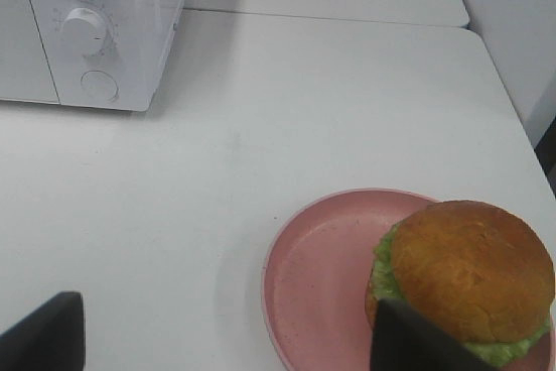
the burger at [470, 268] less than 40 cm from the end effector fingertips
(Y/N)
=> Y
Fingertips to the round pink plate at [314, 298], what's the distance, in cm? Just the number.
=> 28.4
